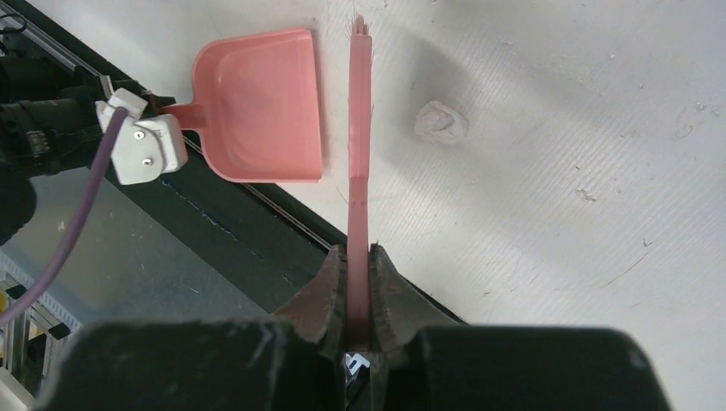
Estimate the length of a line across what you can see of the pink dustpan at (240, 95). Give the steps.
Physical size ≈ 14.6 cm
Endpoints: (236, 38), (246, 182)
Apparent size = sqrt((246 - 236)^2 + (182 - 38)^2) = 144 px
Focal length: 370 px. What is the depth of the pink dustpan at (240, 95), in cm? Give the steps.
Distance from the camera = focal length * physical size / apparent size = 370 * 14.6 / 144 = 37.5 cm
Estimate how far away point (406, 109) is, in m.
0.341
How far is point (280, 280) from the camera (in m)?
0.459
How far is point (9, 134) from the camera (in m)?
0.265
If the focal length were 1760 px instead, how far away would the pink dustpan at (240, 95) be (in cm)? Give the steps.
Distance from the camera = focal length * physical size / apparent size = 1760 * 14.6 / 144 = 178.4 cm
